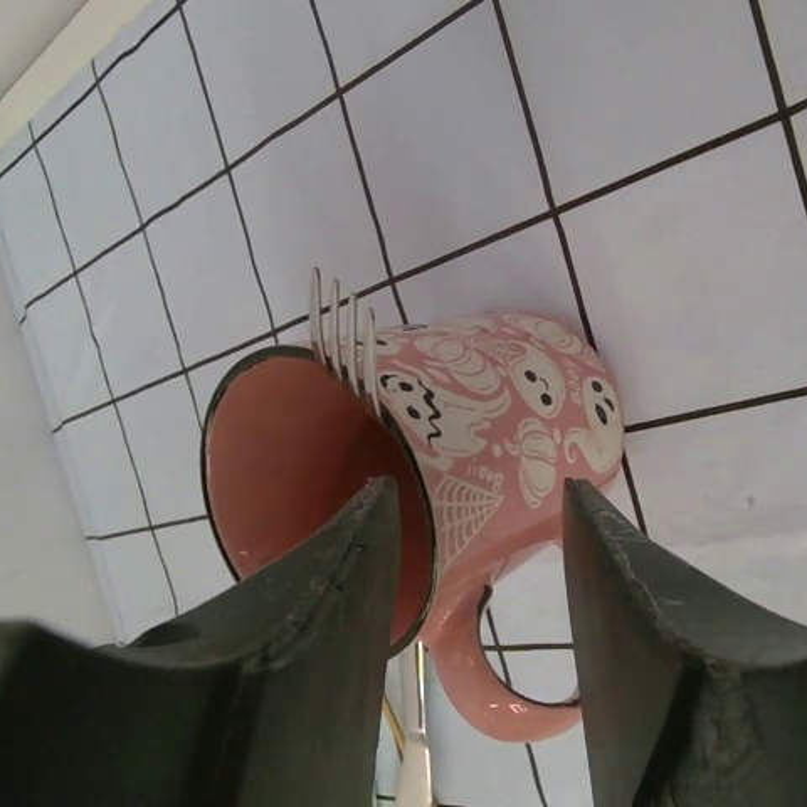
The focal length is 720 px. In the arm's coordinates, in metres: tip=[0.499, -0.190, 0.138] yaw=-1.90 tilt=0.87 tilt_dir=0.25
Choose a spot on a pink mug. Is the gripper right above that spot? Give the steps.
Pink mug: pixel (461, 407)
Spot straight below the gripper: (673, 403)
Offset right in the picture ≈ -0.025 m
Offset up in the picture ≈ 0.011 m
Picture right, in the arm's axes = (cos(yaw), sin(yaw)) = (cos(-1.90), sin(-1.90)) = (-0.323, -0.946)
Picture up, in the arm's axes = (-sin(yaw), cos(yaw)) = (0.946, -0.323)
Move = offset right * picture right + offset up * picture up = -0.025 * (-0.323, -0.946) + 0.011 * (0.946, -0.323) = (0.018, 0.020) m
Target = tip + move = (0.499, -0.190) + (0.018, 0.020) = (0.517, -0.170) m
Distance to move = sqrt(0.018^2 + 0.020^2) = 0.027 m
Lined up (within 0.02 m)? 0.027 >= 0.02, so no
